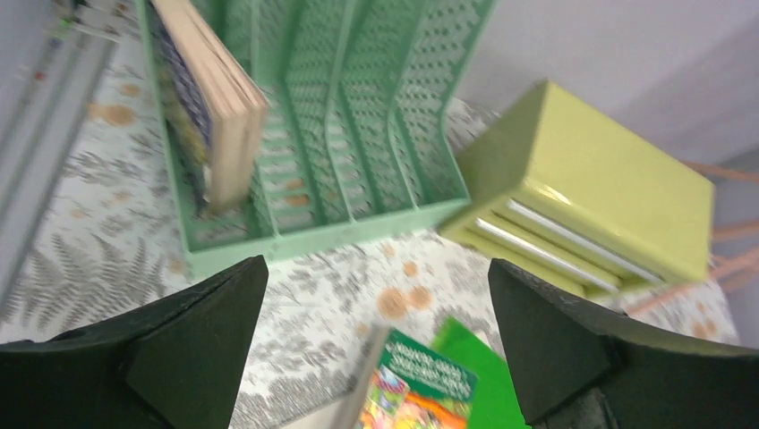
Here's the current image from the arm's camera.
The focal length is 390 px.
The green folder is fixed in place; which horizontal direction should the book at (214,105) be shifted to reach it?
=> right
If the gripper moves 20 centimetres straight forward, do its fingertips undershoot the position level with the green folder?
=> No
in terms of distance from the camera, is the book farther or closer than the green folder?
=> closer
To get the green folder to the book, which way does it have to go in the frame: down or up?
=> up
